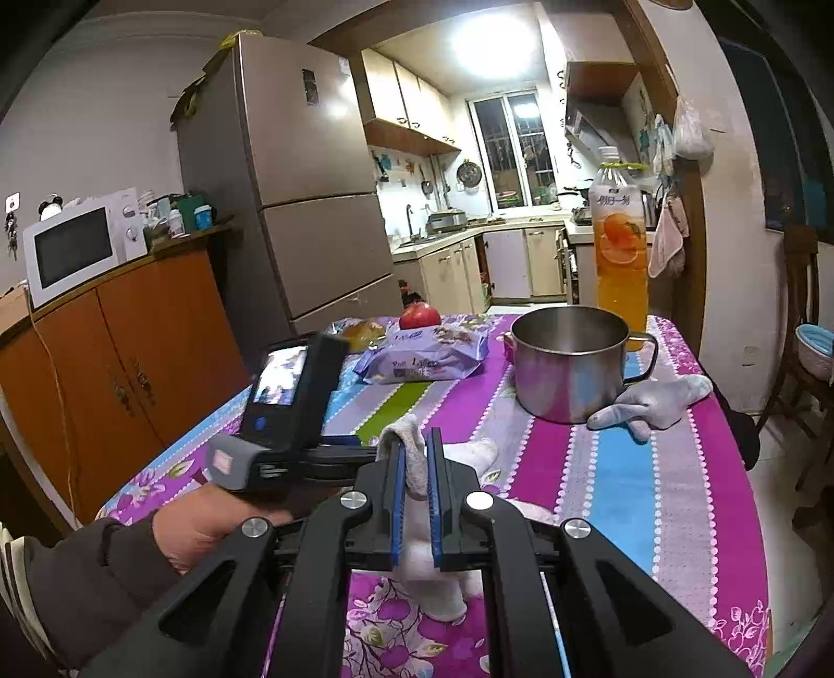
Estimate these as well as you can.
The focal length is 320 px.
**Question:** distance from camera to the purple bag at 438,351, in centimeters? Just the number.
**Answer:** 43.8

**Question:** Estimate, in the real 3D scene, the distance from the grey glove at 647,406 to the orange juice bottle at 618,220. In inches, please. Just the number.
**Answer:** 9.6

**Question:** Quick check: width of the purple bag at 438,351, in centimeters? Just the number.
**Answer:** 8.1

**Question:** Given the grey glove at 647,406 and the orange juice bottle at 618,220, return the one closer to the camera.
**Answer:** grey glove

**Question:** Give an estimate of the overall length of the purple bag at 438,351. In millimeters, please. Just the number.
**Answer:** 194

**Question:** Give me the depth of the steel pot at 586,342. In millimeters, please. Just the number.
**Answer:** 364

